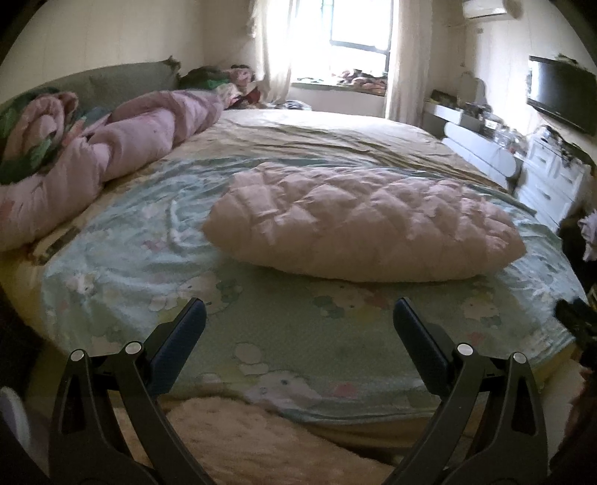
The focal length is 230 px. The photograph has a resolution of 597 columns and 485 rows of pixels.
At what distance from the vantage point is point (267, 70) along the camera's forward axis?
84.08 inches

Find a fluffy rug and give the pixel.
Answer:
(242, 432)

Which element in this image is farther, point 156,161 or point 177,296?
point 156,161

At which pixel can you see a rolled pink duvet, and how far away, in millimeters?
[112,149], 550 millimeters

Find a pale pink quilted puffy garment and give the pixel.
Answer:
(358, 220)

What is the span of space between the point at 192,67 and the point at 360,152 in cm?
256.8

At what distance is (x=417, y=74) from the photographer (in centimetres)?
205.3

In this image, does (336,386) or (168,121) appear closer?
(336,386)

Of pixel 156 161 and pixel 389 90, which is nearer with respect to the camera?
pixel 156 161

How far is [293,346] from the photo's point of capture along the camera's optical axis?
0.248 meters

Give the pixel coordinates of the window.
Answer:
[358,37]

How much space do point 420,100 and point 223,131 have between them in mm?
2608

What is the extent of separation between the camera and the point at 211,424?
0.155m

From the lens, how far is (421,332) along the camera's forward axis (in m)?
0.080

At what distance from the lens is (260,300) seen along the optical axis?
296mm

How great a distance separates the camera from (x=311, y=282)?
0.323 metres

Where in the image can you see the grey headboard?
(112, 78)

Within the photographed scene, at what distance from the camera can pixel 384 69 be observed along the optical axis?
8.037 feet

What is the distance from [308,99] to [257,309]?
2882 mm

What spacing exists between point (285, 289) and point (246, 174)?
193 mm

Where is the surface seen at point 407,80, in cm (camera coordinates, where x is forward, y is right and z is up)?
(211.0, 135.6, 195.2)

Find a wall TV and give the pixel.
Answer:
(563, 93)

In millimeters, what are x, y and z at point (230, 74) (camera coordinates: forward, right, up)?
(1787, -675, 1631)
